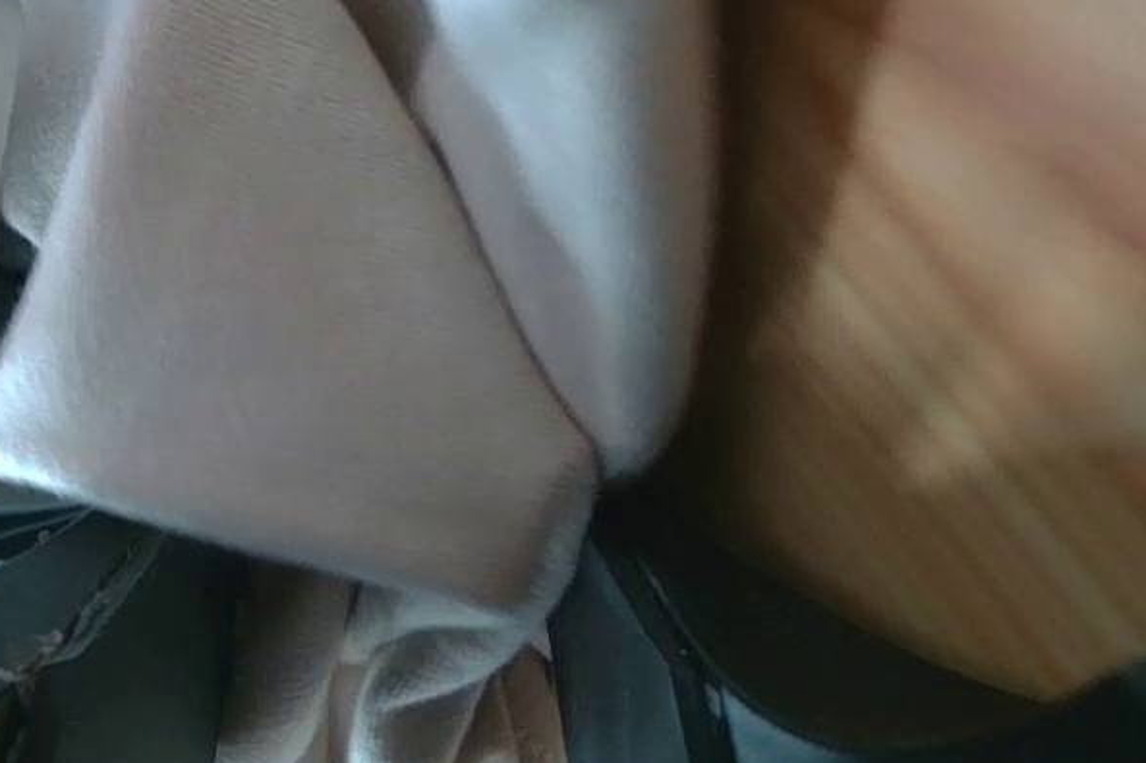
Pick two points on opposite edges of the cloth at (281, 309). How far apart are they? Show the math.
Real size ≈ 5.9 cm
Edge pixels: (7, 326), (700, 285)
Size in the image = √((700 − 7)² + (326 − 285)²) = 694 px
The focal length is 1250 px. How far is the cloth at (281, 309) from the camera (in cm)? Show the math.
Depth = focal length × real size ÷ size in the image = 1250 × 5.9 ÷ 694 = 10.6 cm
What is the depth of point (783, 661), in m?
0.078
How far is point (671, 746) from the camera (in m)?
0.072
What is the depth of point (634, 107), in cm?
9.6
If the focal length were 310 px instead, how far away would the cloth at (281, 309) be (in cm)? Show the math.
Depth = focal length × real size ÷ size in the image = 310 × 5.9 ÷ 694 = 2.6 cm
